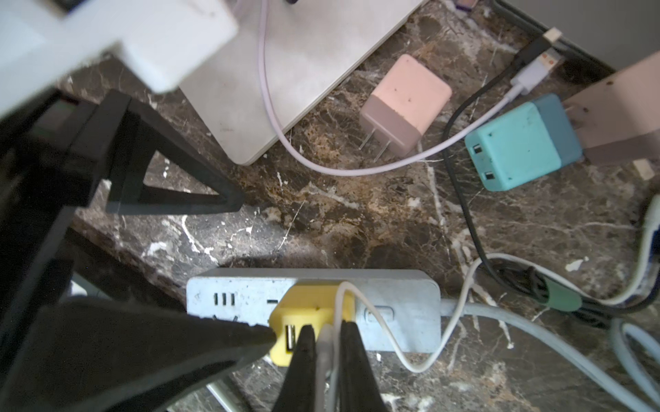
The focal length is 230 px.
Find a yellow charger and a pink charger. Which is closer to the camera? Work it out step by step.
Yellow charger: pixel (306, 306), depth: about 11.3 cm
Pink charger: pixel (404, 105), depth: about 14.4 cm
Compare the depths: 11.3 < 14.4
Answer: yellow charger
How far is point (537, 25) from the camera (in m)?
0.147
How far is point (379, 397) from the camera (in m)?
0.061
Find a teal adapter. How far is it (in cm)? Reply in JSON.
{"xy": [523, 145], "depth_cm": 13.6}
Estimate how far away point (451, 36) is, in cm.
16.5
